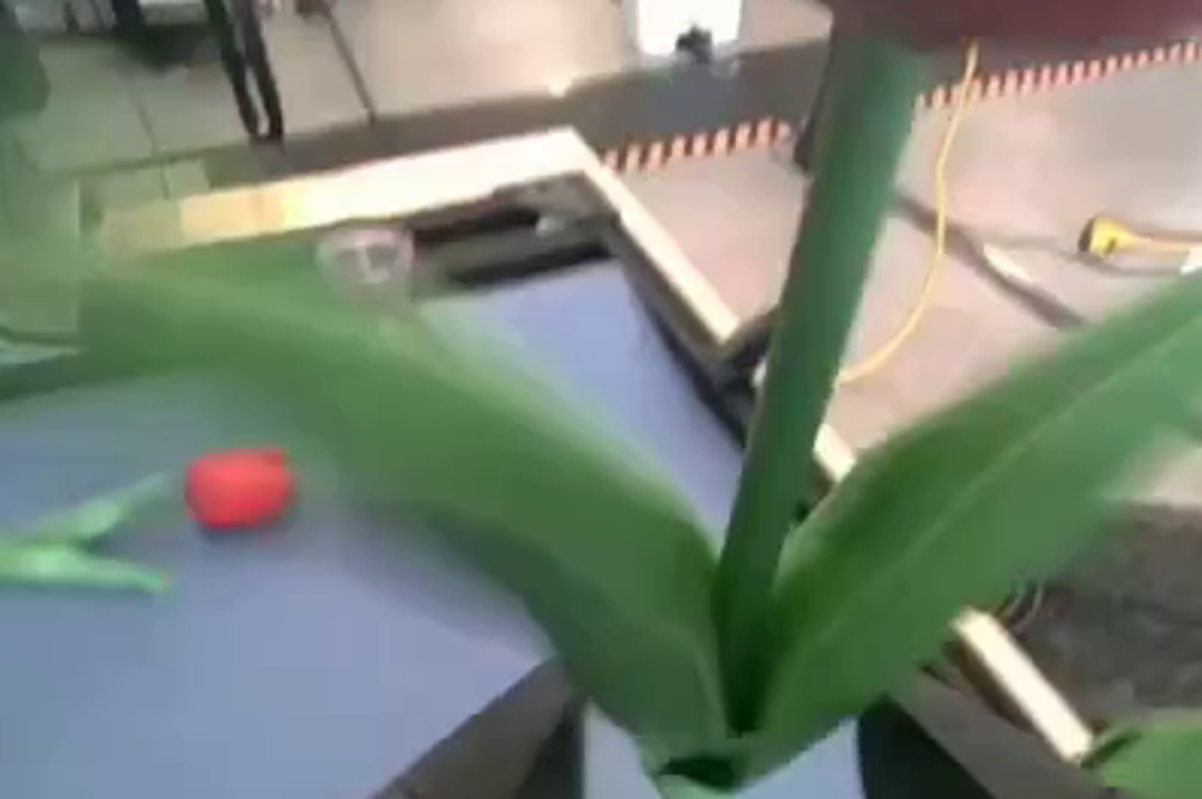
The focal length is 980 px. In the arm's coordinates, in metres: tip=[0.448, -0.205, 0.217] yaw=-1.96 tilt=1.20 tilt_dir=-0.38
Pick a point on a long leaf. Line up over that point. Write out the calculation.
Long leaf: at (973, 500)
Spot straight below the gripper: (730, 703)
Error right in the picture ≈ 0.021 m
Error up in the picture ≈ 0.002 m
Picture right, in the arm's axes = (cos(yaw), sin(yaw)) = (cos(-1.96), sin(-1.96)) = (-0.379, -0.925)
Picture up, in the arm's axes = (-sin(yaw), cos(yaw)) = (0.925, -0.379)
Move = error right × picture right + error up × picture up = 0.021 × (-0.379, -0.925) + 0.002 × (0.925, -0.379) = (-0.006, -0.020) m
Target = tip + move = (0.448, -0.205) + (-0.006, -0.020) = (0.442, -0.225) m
Distance to move = √((-0.006)² + (-0.020)²) = 0.021 m
Lined up already (within 0.02 m)? 0.021 ≥ 0.02, so no
